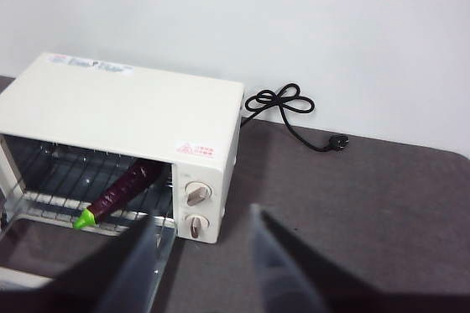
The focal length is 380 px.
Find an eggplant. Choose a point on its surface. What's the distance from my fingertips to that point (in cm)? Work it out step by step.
Where the fingertips would meet: pixel (211, 236), depth ≈ 12.3 cm
Eggplant: pixel (144, 171), depth ≈ 58.3 cm
Forward = object depth - fingertip depth = 58.3 - 12.3 = 46.0 cm
Right of the fingertips ≈ -9.9 cm
Down from the fingertips ≈ 1.0 cm
Total distance = √(forward² + right² + down²) = √(46.0² + (-9.9)² + 1.0²) = 47.1 cm
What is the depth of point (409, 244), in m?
0.659
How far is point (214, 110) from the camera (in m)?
0.567
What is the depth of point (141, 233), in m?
0.106
